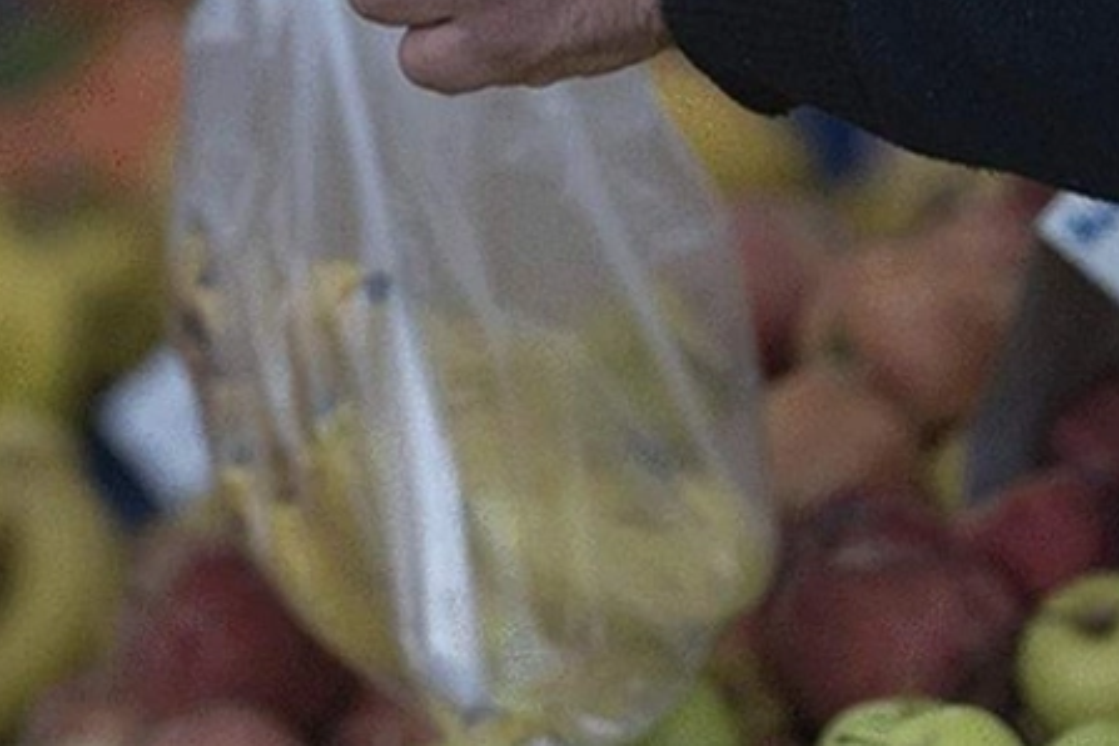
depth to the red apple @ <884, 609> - 1.71 metres.
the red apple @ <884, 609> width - 0.08 metres.
